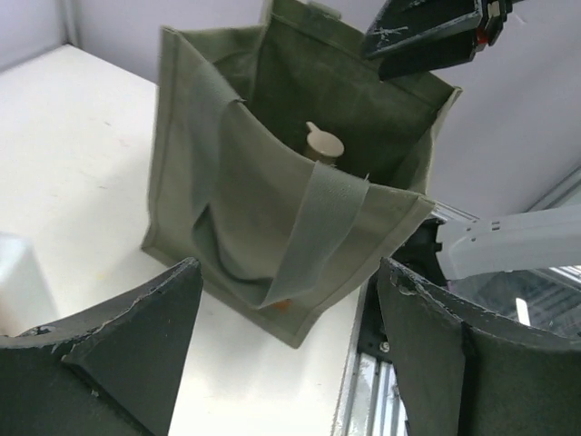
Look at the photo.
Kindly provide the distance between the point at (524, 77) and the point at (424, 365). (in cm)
Around 63.2 centimeters.
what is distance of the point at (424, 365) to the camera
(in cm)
Maybe 9.6 centimeters.
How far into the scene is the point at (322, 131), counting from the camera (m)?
Somewhere near 0.480 meters.
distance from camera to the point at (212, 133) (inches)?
Estimated at 10.4 inches.
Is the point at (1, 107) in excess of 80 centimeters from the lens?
No
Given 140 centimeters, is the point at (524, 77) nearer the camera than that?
Yes
